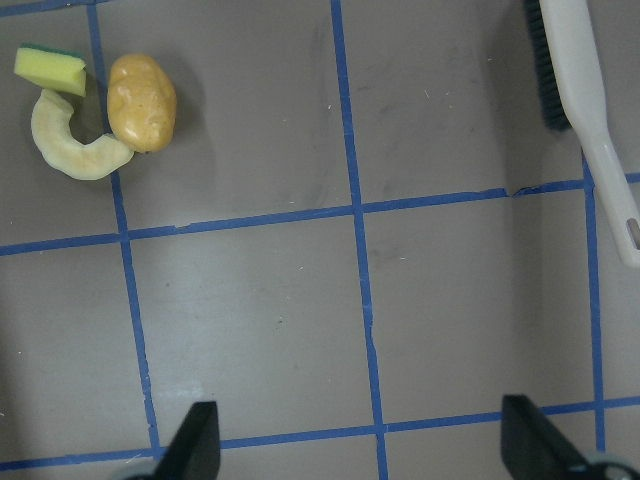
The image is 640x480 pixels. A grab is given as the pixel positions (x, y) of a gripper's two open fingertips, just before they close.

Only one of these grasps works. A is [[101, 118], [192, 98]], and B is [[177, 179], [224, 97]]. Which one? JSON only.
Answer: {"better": "A", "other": "misses"}

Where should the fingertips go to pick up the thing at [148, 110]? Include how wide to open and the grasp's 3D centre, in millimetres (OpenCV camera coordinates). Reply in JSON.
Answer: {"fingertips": [[106, 104], [188, 106]], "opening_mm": 78, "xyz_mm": [-163, -128, 436]}

